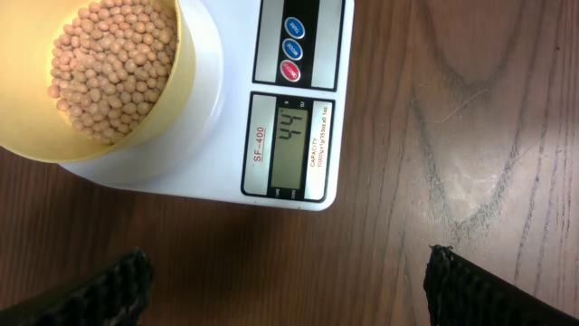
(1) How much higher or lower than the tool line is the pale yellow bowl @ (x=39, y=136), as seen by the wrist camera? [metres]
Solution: up 0.017
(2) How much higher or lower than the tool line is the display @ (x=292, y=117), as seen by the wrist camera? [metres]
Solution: up 0.013
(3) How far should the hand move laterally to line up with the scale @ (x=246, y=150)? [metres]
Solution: left 0.029
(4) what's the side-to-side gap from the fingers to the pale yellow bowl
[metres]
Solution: left 0.135
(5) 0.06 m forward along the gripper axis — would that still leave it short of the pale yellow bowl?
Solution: Yes
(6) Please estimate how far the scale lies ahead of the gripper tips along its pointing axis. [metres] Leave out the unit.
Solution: 0.108
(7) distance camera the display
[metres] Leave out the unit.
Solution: 0.197
